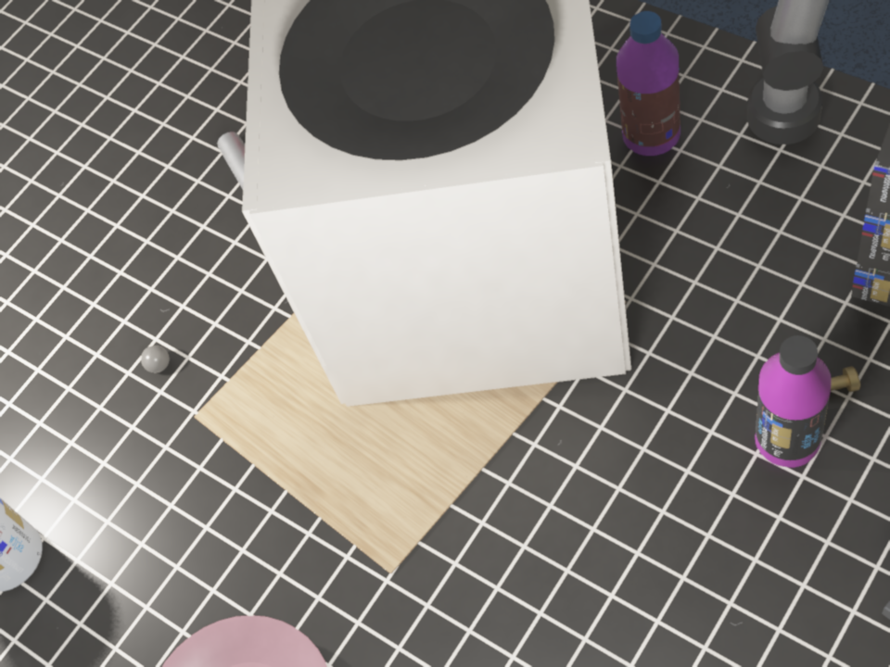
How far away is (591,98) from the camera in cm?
103.0

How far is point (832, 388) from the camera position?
1.221 meters

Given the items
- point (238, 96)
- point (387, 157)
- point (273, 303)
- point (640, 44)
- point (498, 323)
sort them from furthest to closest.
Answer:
point (238, 96) → point (273, 303) → point (640, 44) → point (498, 323) → point (387, 157)

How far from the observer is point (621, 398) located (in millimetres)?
1267

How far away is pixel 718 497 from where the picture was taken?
1201 mm

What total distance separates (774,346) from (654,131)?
10.38 inches

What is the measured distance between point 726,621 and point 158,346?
0.625m

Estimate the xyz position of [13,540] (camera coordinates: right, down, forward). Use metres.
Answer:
(-0.401, 0.192, 1.231)

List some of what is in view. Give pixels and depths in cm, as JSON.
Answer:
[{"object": "bottle", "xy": [649, 87], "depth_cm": 131.1}, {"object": "ball", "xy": [155, 358], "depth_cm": 134.9}]

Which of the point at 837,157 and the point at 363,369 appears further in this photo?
the point at 837,157

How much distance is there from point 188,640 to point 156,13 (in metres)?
0.817

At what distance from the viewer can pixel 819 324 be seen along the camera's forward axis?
4.172 feet

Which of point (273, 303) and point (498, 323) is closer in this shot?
point (498, 323)

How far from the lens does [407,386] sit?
1281 mm

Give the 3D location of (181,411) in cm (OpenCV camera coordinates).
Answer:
(-26.7, 7.9, 134.2)

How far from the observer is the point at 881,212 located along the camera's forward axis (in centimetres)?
115.2

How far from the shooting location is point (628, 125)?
138.0 cm

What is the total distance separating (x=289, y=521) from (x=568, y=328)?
0.323 meters
